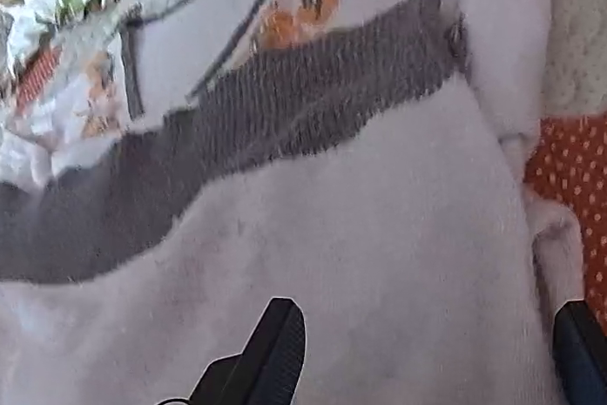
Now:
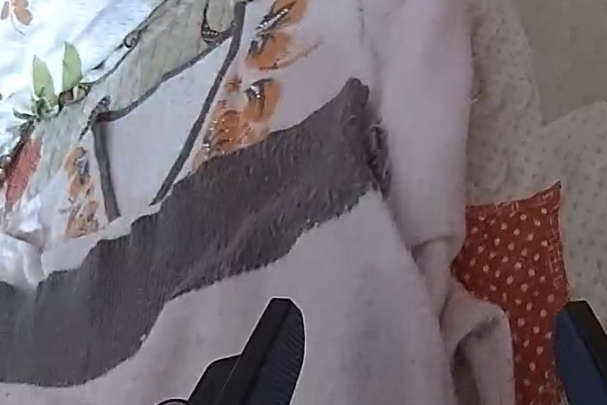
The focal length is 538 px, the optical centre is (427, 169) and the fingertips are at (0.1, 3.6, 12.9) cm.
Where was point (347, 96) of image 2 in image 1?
out of view
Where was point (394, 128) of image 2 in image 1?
[475, 27]
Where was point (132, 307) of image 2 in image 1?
[157, 200]
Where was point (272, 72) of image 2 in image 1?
out of view
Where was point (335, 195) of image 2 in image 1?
[412, 80]
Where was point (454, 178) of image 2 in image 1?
[533, 81]
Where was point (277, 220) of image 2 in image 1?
[341, 105]
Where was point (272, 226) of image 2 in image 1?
[335, 111]
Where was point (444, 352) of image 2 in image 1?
[527, 234]
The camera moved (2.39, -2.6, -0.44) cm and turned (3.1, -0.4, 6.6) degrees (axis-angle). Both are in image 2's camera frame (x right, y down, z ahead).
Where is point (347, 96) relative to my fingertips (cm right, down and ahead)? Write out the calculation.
Match in image 1: out of view, so can't triangulate
Depth ≈ 21.5 cm
Right of the camera = (x − centre x) × depth / focal length = (347 − 427) × 21.5 / 538 = -3.2 cm
Down from the camera = (y − centre y) × depth / focal length = (96 − 169) × 21.5 / 538 = -2.9 cm
From the fingertips = (right, down, depth) − fingertips = (-3.2, -2.9, 21.5) − (0.1, 3.6, 12.9) = (-3.3, -6.5, 8.6) cm
If I closed now, would that point be between the fingertips? no
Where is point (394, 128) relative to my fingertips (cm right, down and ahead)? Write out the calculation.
Match in image 1: (475, 27)
Lens distortion: small
With the camera's turn undone = (475, 27) rotated by (-3.1, 0.4, -6.6) degrees = (463, 53)
Disparity in y = 53 − 128 = -75 px
Pixels from centre = 53 − 169 = -116 px
Depth = (focal length × move down − pixels from centre × move ahead) / disparity = (538 × (-2.6) − (-116) × (-0.44)) / (-75) = (-1398.8 − 51.04) / (-75) = -1449.84 / (-75) = 19.3 cm
Right of the camera = (x − centre x) × depth / focal length = (394 − 427) × 19.3 / 538 = -1.2 cm
Down from the camera = (y − centre y) × depth / focal length = (128 − 169) × 19.3 / 538 = -1.5 cm
From the fingertips = (right, down, depth) − fingertips = (-1.2, -1.5, 19.3) − (0.1, 3.6, 12.9) = (-1.3, -5.1, 6.4) cm
If I closed now, would that point be between the fingertips? no
